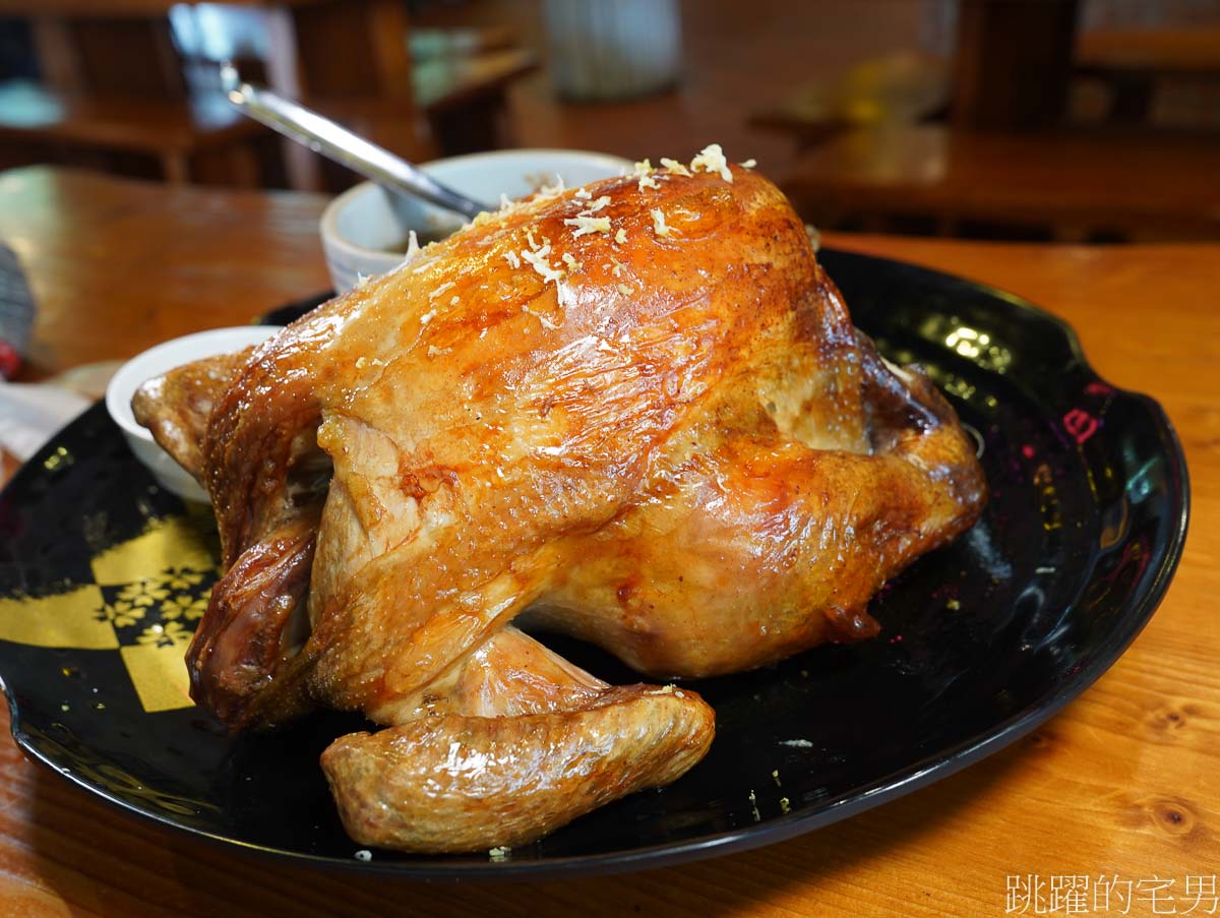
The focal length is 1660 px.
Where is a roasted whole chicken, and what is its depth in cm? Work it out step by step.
Location: (555, 496)
Opposite edges: (189, 667), (872, 350)
Apparent size = sqrt((872 - 189)^2 + (667 - 350)^2) = 753 px
Physical size: about 20.4 cm
Depth = focal length * physical size / apparent size = 1660 * 20.4 / 753 = 45.0 cm
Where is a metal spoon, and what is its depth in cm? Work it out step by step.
Location: (341, 144)
Opposite edges: (221, 80), (475, 215)
Apparent size = sqrt((475 - 221)^2 + (215 - 80)^2) = 288 px
Physical size: about 10.6 cm
Depth = focal length * physical size / apparent size = 1660 * 10.6 / 288 = 61.1 cm
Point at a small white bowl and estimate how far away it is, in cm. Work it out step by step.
Location: (475, 175)
Opposite edges: (323, 245), (621, 158)
Apparent size = sqrt((621 - 323)^2 + (245 - 158)^2) = 310 px
Physical size: about 11.7 cm
Depth = focal length * physical size / apparent size = 1660 * 11.7 / 310 = 62.7 cm
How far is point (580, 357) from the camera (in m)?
0.450
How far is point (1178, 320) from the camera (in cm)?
64.0
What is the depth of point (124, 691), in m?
0.476
